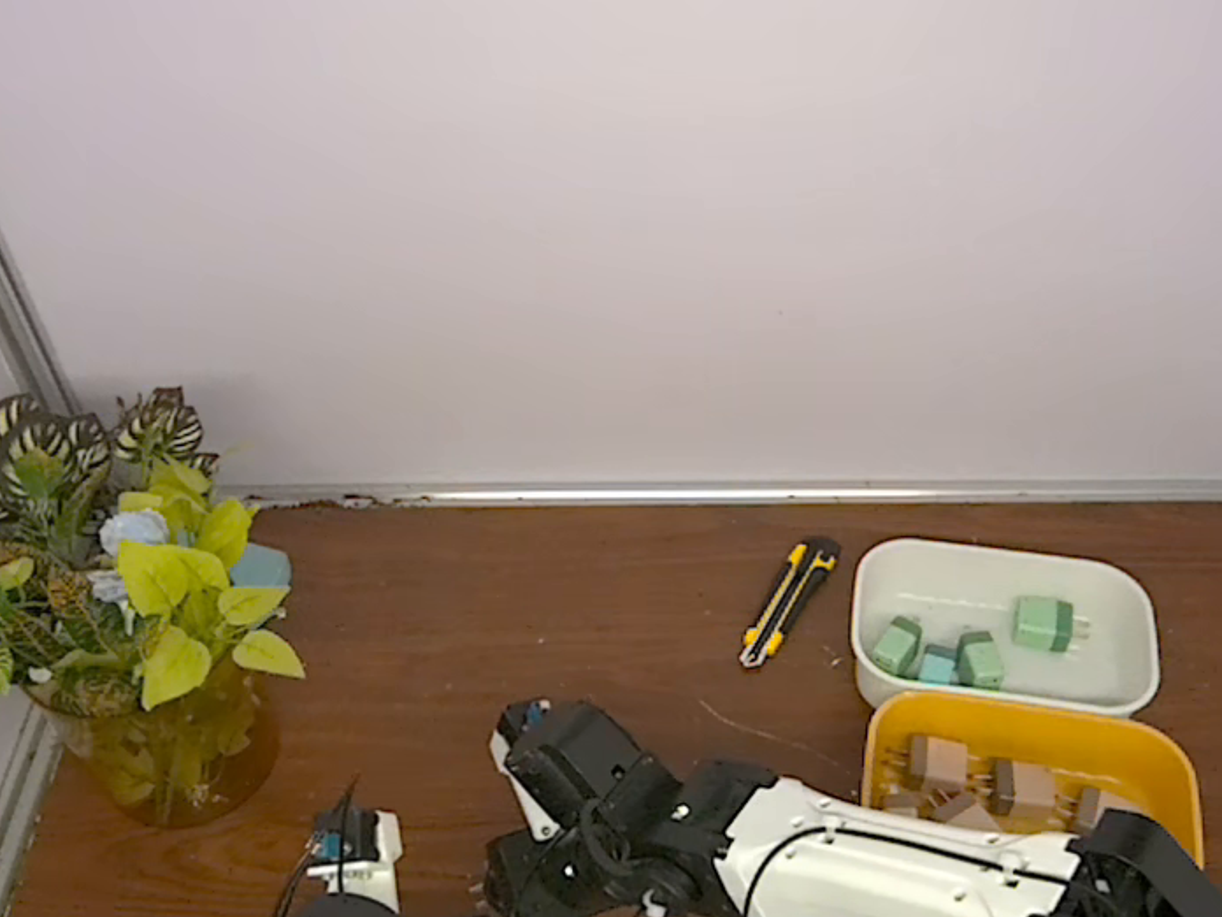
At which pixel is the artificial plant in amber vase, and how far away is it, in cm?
(136, 596), 81.9 cm
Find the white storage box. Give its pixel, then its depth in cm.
(987, 622), 111.1 cm
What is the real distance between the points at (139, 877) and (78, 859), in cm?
5.6
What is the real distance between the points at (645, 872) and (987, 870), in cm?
19.3
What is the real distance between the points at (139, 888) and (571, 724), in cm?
46.4
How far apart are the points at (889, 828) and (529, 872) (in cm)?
28.1
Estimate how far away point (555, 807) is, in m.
0.72
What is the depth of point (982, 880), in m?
0.56
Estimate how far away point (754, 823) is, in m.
0.66
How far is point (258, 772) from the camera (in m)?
1.05
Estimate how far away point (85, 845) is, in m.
1.00
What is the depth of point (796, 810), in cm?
64.2
